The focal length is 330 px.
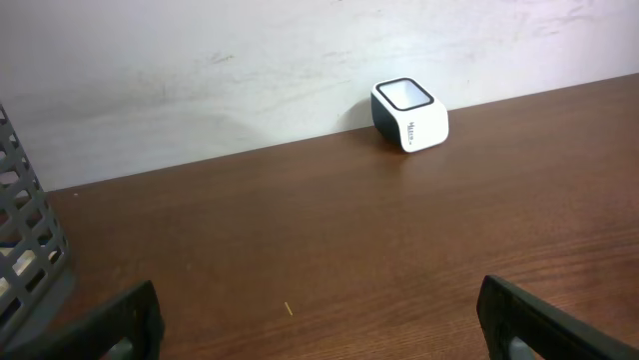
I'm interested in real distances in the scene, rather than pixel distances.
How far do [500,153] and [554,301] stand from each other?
0.271 metres

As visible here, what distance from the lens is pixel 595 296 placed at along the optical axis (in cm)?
26.6

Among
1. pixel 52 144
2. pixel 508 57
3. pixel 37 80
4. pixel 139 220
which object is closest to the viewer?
pixel 139 220

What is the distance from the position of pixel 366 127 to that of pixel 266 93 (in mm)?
203

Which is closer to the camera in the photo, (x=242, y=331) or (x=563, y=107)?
(x=242, y=331)

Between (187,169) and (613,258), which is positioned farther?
(187,169)

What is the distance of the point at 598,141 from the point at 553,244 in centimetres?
26.7

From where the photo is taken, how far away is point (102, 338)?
71 mm

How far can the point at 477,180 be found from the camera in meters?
0.435

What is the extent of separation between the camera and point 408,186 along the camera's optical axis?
0.446 m

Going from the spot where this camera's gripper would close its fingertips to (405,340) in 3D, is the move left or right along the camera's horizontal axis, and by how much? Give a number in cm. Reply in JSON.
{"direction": "right", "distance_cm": 6.8}

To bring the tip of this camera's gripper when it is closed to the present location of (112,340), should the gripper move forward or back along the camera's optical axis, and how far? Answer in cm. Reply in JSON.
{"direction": "back", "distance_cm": 2.0}

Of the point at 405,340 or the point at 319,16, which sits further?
the point at 319,16

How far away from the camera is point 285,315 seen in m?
0.294

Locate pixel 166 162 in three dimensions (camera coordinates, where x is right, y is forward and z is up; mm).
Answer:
(-296, 615, 35)

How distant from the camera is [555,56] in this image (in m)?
0.640

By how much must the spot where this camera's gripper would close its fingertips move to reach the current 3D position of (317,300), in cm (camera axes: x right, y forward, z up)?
(-0.3, 20.8, -7.8)

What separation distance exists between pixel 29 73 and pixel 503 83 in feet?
2.763

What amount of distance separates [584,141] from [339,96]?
0.395m

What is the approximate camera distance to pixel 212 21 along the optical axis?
51.3 cm

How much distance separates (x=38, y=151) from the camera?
22.23 inches

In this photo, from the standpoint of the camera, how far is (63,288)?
0.359 m

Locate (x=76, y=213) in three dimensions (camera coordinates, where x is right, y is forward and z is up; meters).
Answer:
(-0.388, 0.508, -0.052)

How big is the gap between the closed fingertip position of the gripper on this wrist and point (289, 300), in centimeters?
22.9

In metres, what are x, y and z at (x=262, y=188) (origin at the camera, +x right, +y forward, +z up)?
(-0.091, 0.496, -0.012)

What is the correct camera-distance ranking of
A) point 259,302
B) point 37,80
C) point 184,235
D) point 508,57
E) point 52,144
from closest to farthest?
point 259,302 → point 184,235 → point 37,80 → point 52,144 → point 508,57

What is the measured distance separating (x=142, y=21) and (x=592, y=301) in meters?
0.652
